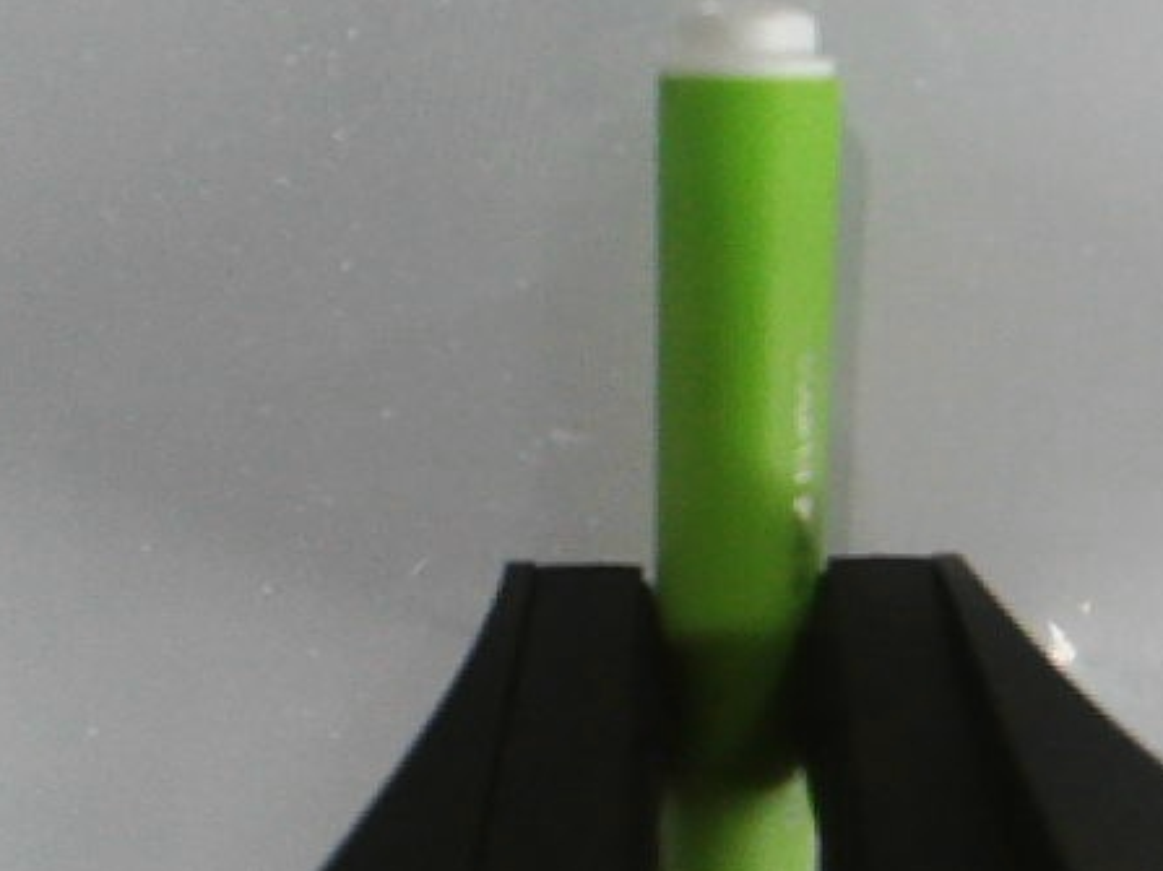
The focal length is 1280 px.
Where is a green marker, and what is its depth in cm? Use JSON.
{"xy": [750, 92], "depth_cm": 9.4}
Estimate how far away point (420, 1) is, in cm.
11.7
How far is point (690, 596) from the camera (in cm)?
10.6
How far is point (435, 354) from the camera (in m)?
0.123
